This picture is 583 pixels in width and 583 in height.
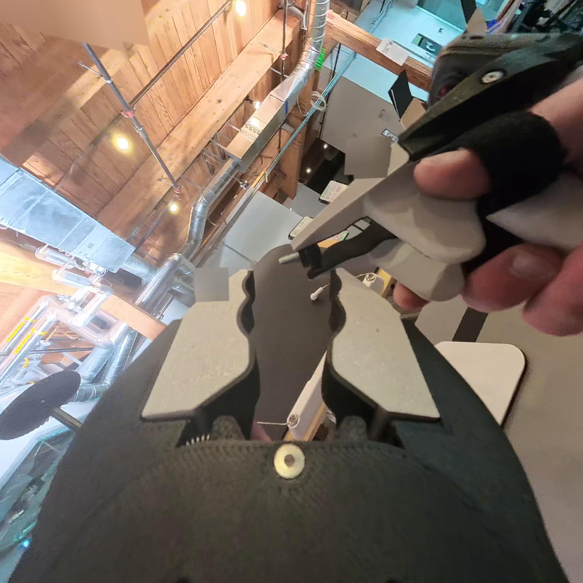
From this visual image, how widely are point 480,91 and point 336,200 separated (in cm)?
6.4

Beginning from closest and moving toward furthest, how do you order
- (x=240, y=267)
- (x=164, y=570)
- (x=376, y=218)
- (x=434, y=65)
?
(x=164, y=570) → (x=376, y=218) → (x=434, y=65) → (x=240, y=267)

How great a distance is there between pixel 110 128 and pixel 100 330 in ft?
6.905

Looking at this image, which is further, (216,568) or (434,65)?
(434,65)

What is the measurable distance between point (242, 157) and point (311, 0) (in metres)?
2.130

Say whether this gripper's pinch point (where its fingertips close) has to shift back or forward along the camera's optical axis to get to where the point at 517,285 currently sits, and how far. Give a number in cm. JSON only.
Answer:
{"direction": "back", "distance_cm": 3.5}

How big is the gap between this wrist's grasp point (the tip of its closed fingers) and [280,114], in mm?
4337

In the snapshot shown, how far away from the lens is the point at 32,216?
1.486 meters

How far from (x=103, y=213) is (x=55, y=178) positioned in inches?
22.94

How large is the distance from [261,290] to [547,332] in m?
0.391

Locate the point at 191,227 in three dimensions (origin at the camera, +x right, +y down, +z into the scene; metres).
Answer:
(-1.413, -0.903, 3.454)

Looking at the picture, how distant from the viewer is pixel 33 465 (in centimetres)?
314.5

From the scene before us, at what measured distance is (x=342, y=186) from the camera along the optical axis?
5.679 feet

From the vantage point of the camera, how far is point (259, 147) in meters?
3.576

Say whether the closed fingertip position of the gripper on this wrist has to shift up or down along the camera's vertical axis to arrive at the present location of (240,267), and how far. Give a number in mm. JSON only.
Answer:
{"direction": "up", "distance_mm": 462}

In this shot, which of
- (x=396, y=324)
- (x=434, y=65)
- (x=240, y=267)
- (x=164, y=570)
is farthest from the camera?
(x=240, y=267)

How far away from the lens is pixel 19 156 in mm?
1651

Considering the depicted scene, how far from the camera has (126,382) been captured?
6.8 centimetres

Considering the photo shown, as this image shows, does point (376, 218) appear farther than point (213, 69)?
No

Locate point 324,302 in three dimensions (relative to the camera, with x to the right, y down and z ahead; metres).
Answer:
(0.047, 0.016, 0.349)

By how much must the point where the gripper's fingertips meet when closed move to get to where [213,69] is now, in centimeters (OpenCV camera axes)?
(-100.4, -282.4, 298.3)

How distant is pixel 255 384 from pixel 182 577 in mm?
42

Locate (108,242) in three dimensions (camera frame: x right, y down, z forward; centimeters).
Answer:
(-156.4, -41.6, 208.8)

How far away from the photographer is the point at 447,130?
0.326 ft

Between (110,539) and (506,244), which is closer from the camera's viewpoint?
(110,539)

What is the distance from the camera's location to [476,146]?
0.086 meters

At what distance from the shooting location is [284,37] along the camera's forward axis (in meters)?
3.141
